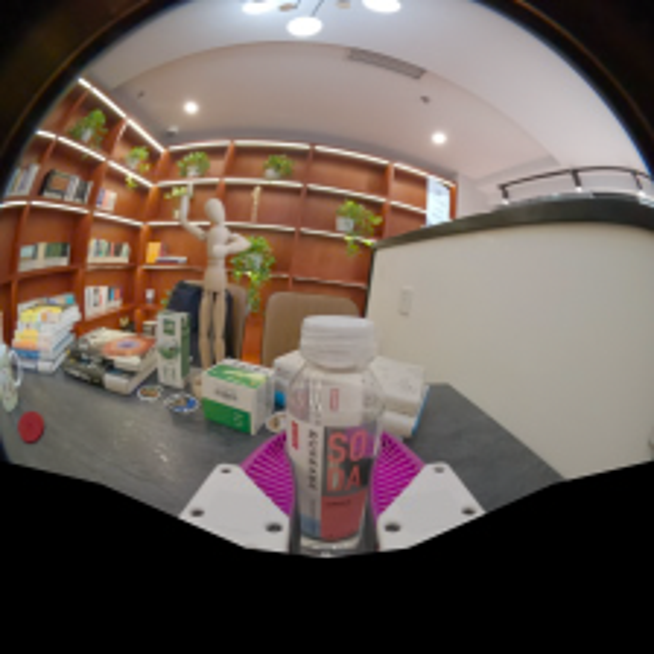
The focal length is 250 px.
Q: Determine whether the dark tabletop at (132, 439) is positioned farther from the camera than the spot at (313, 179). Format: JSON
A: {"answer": false}
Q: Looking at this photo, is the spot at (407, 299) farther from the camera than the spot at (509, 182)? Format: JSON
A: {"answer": false}
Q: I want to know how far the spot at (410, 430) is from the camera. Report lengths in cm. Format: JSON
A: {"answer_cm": 30.6}
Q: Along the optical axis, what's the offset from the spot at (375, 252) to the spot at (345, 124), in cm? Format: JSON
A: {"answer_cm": 44.1}
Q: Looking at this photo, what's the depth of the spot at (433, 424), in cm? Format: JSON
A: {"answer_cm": 38.3}
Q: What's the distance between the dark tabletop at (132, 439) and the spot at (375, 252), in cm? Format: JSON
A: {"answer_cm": 123.9}
